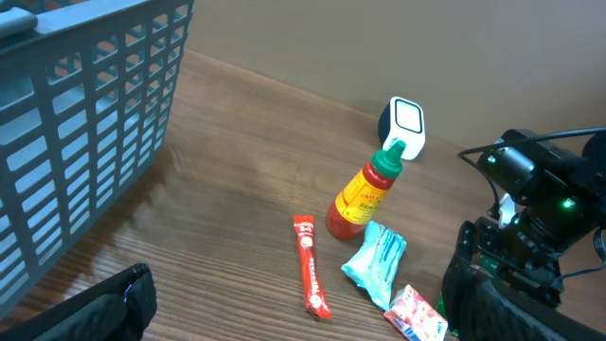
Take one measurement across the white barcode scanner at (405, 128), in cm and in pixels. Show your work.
Physical size ~ 11.0 cm
Endpoints: (381, 117), (424, 138)
Size in pixels = sqrt((424 - 381)**2 + (138 - 117)**2) = 48 px
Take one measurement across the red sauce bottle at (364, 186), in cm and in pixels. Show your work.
Physical size ~ 4.8 cm
Endpoints: (353, 178), (382, 198)
Size in pixels = sqrt((382 - 353)**2 + (198 - 178)**2) = 35 px
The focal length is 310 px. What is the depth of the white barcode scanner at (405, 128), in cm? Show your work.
Distance from the camera = focal length * physical size / size in pixels = 310 * 11.0 / 48 = 71.0 cm
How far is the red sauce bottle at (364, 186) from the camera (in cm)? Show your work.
Distance from the camera = focal length * physical size / size in pixels = 310 * 4.8 / 35 = 42.5 cm
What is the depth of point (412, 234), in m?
0.551
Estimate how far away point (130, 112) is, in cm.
28.9
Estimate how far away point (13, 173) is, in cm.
18.6
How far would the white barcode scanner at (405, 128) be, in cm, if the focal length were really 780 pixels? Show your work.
Distance from the camera = focal length * physical size / size in pixels = 780 * 11.0 / 48 = 178.8 cm
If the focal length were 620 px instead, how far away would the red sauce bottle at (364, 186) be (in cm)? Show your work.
Distance from the camera = focal length * physical size / size in pixels = 620 * 4.8 / 35 = 85.0 cm
